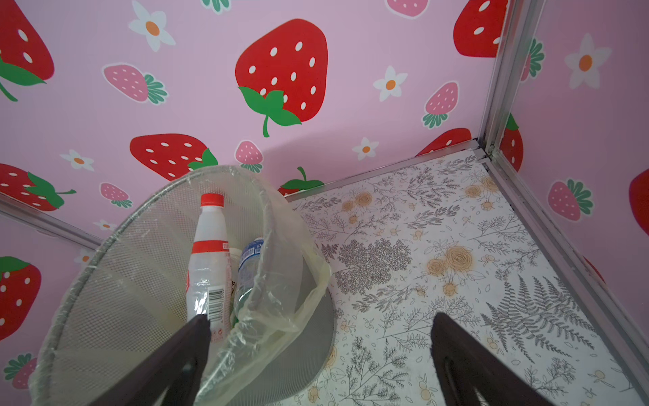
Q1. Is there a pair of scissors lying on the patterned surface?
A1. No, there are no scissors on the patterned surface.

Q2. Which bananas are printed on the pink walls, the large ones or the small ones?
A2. The printed fruits are strawberries, not bananas.

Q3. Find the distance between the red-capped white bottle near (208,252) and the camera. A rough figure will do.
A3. 0.30 meters

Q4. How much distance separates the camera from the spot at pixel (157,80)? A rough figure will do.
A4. 0.42 meters

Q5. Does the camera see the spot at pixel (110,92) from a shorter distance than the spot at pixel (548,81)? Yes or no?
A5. No

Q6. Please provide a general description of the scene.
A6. A mesh bin with a pale plastic liner stands on a white surface printed with leaves and flowers, and it holds a few containers. Pink panels decorated with strawberries and small white flowers enclose the area, with metal framing along their edges. Two dark gripper fingers extend into view from the bottom of the photo.

